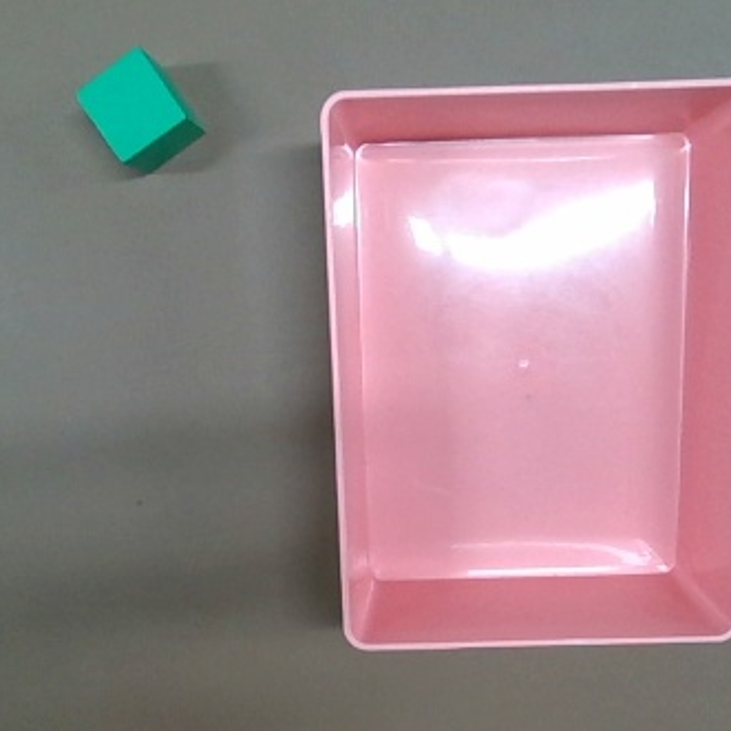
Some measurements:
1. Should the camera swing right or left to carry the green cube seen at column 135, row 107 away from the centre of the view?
right
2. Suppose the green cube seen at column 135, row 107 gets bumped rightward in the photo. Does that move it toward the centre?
yes
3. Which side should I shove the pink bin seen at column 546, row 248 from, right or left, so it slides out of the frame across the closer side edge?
left
